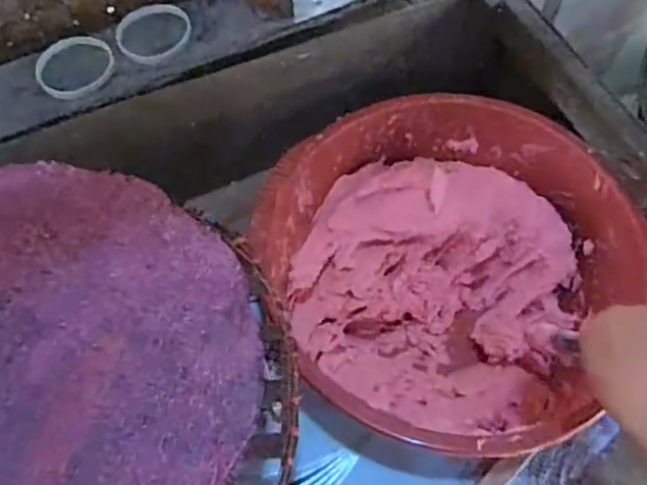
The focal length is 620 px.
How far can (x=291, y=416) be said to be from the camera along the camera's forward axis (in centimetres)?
44.5

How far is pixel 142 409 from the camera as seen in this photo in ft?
1.501

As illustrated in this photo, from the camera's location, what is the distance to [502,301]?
0.687 m

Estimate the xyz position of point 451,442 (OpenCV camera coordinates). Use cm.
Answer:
(10.5, 16.4, 50.8)

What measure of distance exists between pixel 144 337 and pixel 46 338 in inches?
3.17

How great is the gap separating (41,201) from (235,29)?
0.348 metres

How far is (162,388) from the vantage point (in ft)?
1.517

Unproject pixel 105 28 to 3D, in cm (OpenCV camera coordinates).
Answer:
(-27.0, -26.6, 77.6)

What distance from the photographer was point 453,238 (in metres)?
0.664

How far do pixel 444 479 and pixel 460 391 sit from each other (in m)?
0.086

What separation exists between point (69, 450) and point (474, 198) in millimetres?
465

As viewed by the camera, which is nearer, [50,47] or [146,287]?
[146,287]

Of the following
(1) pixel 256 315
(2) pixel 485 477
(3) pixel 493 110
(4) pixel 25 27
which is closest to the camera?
(1) pixel 256 315

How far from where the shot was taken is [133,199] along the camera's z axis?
537 millimetres

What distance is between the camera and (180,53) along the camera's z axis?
760 millimetres

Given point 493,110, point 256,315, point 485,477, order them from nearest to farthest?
1. point 256,315
2. point 485,477
3. point 493,110

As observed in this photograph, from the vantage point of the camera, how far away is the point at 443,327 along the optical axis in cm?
68.6

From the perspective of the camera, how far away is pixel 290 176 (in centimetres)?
63.6

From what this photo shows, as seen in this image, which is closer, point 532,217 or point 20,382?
point 20,382

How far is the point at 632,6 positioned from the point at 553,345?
692mm

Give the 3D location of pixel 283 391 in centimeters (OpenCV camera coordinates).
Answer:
(-2.9, 10.8, 45.0)

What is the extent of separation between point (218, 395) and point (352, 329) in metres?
0.255

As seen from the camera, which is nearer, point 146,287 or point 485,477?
point 146,287
